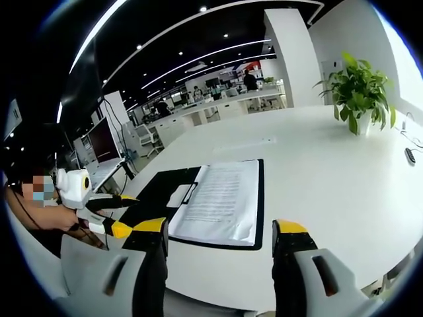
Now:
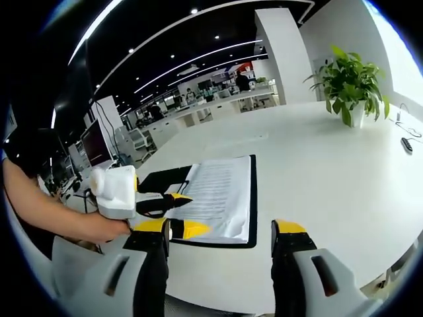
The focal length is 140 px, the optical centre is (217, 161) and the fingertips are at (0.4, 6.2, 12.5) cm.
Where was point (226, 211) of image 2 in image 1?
[235, 214]
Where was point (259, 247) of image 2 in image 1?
[263, 249]
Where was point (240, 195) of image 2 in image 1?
[249, 199]
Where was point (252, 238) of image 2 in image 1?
[258, 240]
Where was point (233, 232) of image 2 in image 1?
[241, 235]
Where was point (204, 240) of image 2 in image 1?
[213, 241]
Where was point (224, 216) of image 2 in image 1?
[233, 220]
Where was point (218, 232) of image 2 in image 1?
[227, 234]
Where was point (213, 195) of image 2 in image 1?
[223, 198]
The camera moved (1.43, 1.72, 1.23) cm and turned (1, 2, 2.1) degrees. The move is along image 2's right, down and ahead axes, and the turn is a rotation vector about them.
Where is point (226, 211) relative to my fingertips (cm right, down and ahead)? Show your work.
Match in image 1: (235, 214)
Lens distortion: small
Corrected for the turn = (235, 214) rotated by (-1, -2, -2.1) degrees = (232, 216)
Shift in x = 232 - 226 = 6 px, too small to triangulate
Estimated depth ~ 28.0 cm
Right of the camera ~ 2.0 cm
Down from the camera ~ 10.4 cm
From the fingertips = (right, down, depth) - fingertips = (2.0, 10.4, 28.0) - (0.4, 6.2, 12.5) = (1.6, 4.2, 15.5) cm
Between the fingers? no
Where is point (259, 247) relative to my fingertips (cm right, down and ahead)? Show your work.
Match in image 1: (263, 249)
Lens distortion: too large to triangulate
Estimated depth ~ 19.8 cm
Right of the camera ~ 7.2 cm
Down from the camera ~ 14.7 cm
From the fingertips = (right, down, depth) - fingertips = (7.2, 14.7, 19.8) - (0.4, 6.2, 12.5) = (6.8, 8.5, 7.3) cm
Between the fingers? no
